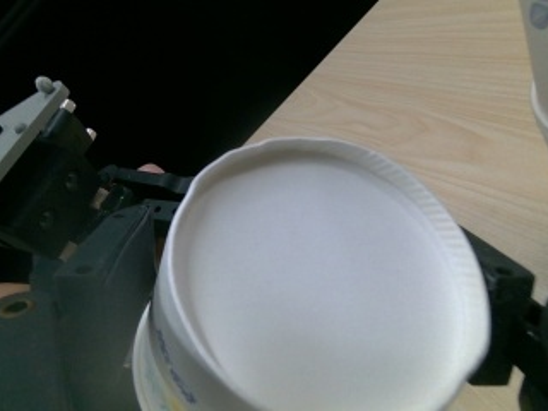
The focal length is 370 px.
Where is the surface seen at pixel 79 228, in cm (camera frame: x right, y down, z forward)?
(-8.6, 1.0, 15.7)

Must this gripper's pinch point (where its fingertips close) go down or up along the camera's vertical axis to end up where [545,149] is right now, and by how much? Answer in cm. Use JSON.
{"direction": "up", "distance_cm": 3.8}

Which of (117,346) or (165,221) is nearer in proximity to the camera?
(117,346)

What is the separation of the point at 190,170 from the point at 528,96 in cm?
79.2

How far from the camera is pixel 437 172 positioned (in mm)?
262

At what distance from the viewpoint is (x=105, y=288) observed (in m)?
0.064

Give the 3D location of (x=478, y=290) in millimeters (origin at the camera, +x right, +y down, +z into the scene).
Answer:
(37, 15, 71)

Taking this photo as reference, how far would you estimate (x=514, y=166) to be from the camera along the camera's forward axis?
22.8cm

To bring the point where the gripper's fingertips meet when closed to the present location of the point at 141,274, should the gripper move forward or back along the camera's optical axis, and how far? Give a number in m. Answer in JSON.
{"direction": "back", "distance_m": 0.034}

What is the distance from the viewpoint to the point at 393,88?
356 mm

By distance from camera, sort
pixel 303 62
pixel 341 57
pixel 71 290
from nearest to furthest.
pixel 71 290 < pixel 341 57 < pixel 303 62

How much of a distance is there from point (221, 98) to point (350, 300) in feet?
2.863

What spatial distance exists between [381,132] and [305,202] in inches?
10.46

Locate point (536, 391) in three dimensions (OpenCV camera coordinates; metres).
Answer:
(0.044, 0.031, 0.067)

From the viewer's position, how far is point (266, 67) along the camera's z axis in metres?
0.881

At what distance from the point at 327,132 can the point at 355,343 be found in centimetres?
33.1

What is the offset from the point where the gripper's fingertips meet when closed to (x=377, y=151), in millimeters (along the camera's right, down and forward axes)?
(86, -51, 202)

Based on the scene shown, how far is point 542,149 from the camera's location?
0.225 m

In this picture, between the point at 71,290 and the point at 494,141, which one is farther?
the point at 494,141

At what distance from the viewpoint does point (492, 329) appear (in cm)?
7.3

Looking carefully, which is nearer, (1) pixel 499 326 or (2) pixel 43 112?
(1) pixel 499 326

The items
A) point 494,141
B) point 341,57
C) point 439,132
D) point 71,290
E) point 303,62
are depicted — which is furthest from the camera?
point 303,62

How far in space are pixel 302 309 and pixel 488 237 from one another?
18.2 cm

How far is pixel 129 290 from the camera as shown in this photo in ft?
0.239

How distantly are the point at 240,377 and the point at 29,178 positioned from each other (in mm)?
124

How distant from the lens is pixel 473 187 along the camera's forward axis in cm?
23.8

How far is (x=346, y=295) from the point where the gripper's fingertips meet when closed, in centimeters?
4.6
